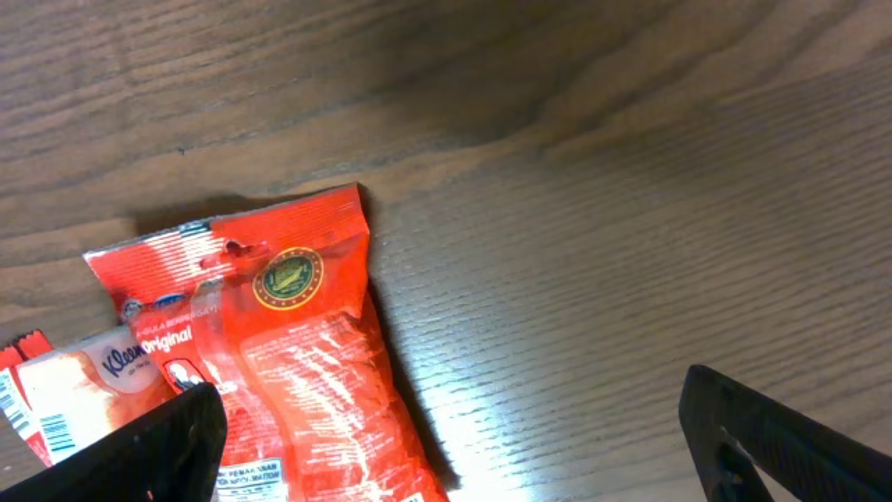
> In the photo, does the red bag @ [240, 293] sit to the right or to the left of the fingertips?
left
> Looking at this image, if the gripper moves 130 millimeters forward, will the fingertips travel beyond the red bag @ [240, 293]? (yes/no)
yes
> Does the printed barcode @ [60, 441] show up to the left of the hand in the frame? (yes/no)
yes
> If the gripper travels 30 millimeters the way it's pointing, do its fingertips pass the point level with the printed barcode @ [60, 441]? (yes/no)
no
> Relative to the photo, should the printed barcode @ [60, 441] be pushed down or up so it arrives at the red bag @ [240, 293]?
up
